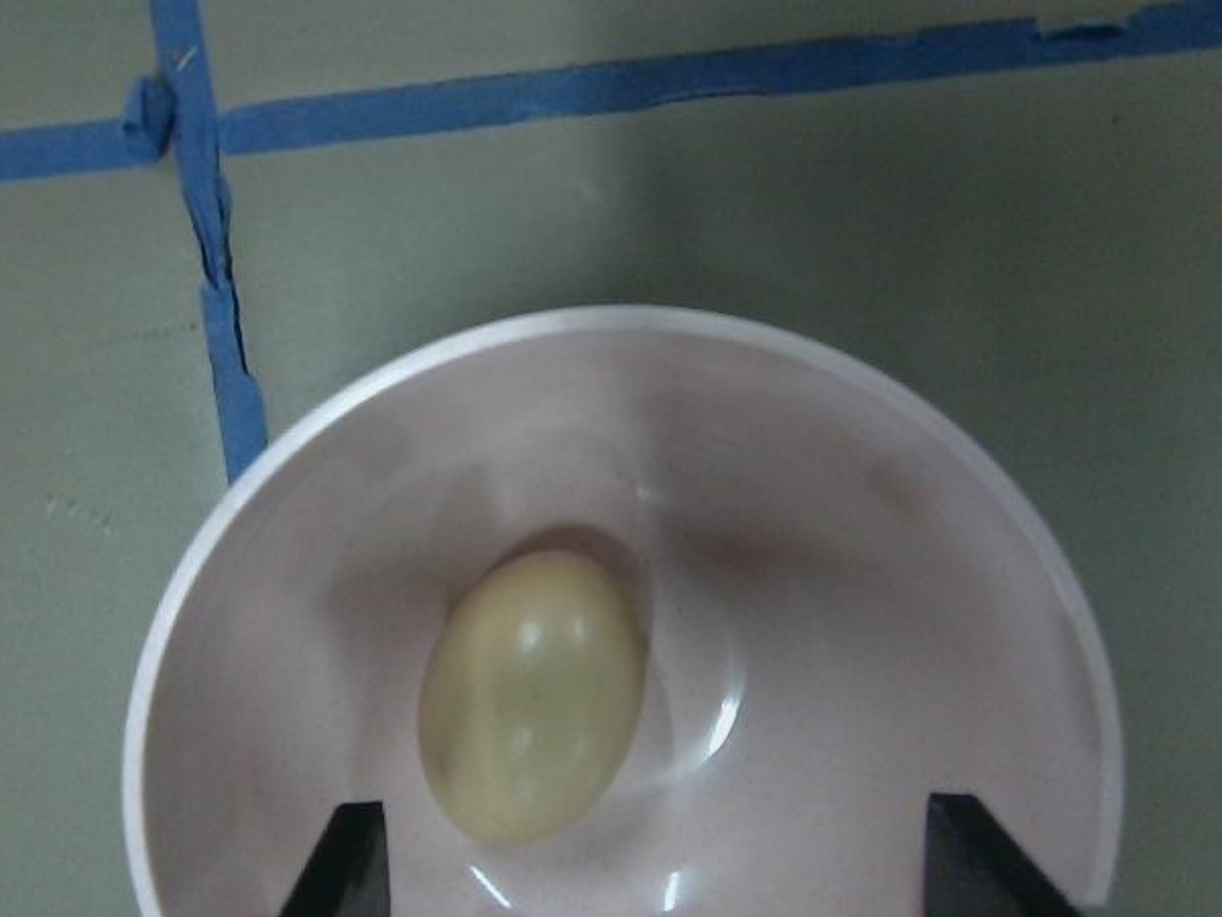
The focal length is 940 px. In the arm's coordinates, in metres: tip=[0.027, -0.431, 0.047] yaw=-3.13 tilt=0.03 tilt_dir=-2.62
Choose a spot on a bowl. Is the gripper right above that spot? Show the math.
Bowl: pixel (867, 619)
Spot straight below the gripper: (629, 735)
Gap right in the picture ~ 0.046 m
Gap up in the picture ~ 0.029 m
Picture right, in the arm's axes = (cos(yaw), sin(yaw)) = (cos(-3.13), sin(-3.13)) = (-1.000, -0.012)
Picture up, in the arm's axes = (-sin(yaw), cos(yaw)) = (0.012, -1.000)
Move = gap right * picture right + gap up * picture up = 0.046 * (-1.000, -0.012) + 0.029 * (0.012, -1.000) = (-0.046, -0.030) m
Target = tip + move = (0.027, -0.431) + (-0.046, -0.030) = (-0.019, -0.461) m
Length of the move = sqrt((-0.046)**2 + (-0.030)**2) = 0.055 m
Lined up (within 0.02 m)? 0.055 >= 0.02, so no
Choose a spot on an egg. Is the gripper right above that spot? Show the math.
Egg: pixel (533, 682)
Spot straight below the gripper: (629, 735)
Gap right in the picture ~ -0.020 m
Gap up in the picture ~ 0.020 m
Picture right, in the arm's axes = (cos(yaw), sin(yaw)) = (cos(-3.13), sin(-3.13)) = (-1.000, -0.012)
Picture up, in the arm's axes = (-sin(yaw), cos(yaw)) = (0.012, -1.000)
Move = gap right * picture right + gap up * picture up = -0.020 * (-1.000, -0.012) + 0.020 * (0.012, -1.000) = (0.020, -0.020) m
Target = tip + move = (0.027, -0.431) + (0.020, -0.020) = (0.047, -0.451) m
Length of the move = sqrt(0.020**2 + (-0.020)**2) = 0.028 m
Lined up (within 0.02 m)? 0.028 >= 0.02, so no
